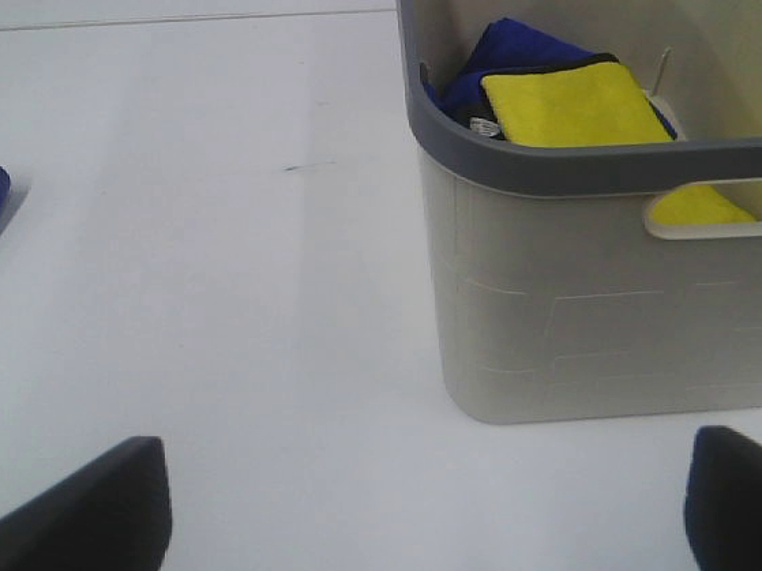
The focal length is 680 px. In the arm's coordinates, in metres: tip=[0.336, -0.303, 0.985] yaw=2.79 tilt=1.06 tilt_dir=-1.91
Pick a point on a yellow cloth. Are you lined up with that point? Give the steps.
Yellow cloth: at (577, 104)
Where the gripper would land if it went straight down: below the image
Error right in the image ≈ 0.110 m
Error up in the image ≈ 0.360 m
Image right, in the arm's axes = (cos(yaw), sin(yaw)) = (cos(2.79), sin(2.79)) = (-0.939, 0.344)
Image up, in the arm's axes = (-sin(yaw), cos(yaw)) = (-0.344, -0.939)
Move = error right · image right + error up · image up = 0.110 · (-0.939, 0.344) + 0.360 · (-0.344, -0.939) = (-0.227, -0.300) m
New position = tip + move = (0.336, -0.303) + (-0.227, -0.300) = (0.109, -0.603) m
Length of the move = √((-0.227)² + (-0.300)²) = 0.376 m
Lined up (within 0.02 m)? 0.376 ≥ 0.02, so no
